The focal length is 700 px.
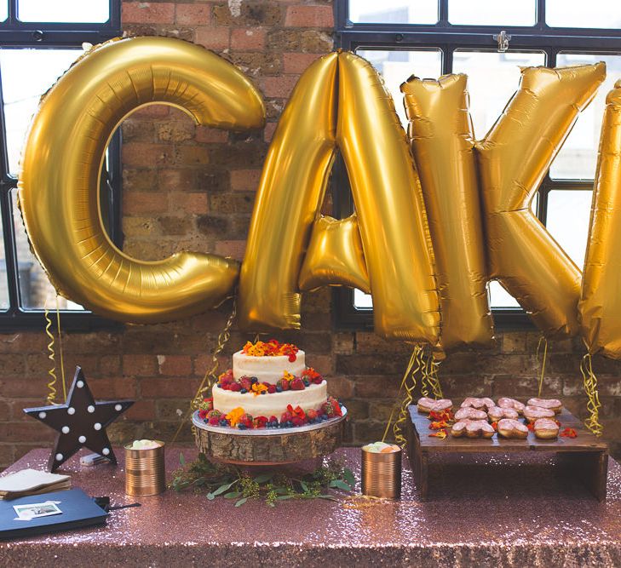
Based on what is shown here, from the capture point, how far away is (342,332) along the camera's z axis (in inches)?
78.3

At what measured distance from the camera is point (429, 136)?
5.31 ft

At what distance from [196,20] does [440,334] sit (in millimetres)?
1070

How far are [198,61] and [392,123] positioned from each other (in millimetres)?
471

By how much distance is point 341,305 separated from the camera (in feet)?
6.47

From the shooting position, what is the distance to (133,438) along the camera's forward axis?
2.01 metres

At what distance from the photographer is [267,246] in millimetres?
1685

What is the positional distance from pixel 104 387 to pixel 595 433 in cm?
134

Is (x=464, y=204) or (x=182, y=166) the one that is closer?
(x=464, y=204)

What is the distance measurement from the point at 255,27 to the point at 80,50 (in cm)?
49

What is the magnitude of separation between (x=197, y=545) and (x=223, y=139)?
1084 mm

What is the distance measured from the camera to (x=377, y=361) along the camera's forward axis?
200 cm

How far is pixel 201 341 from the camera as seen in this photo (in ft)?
6.51

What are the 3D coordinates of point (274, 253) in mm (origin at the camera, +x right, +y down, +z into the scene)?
(-86, -74, 1679)

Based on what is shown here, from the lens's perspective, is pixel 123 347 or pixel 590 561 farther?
pixel 123 347

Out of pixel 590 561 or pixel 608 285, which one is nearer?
pixel 590 561

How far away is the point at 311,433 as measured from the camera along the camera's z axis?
4.99ft

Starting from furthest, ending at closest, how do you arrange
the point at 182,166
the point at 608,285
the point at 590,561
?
the point at 182,166 > the point at 608,285 > the point at 590,561

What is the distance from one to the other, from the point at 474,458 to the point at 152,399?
91 centimetres

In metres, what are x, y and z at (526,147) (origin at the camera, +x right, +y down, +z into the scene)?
(0.50, -0.31, 1.61)

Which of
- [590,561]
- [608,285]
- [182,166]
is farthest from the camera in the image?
[182,166]

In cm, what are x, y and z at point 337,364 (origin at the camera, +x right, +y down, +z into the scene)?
(8, 23, 200)

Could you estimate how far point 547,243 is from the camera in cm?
161
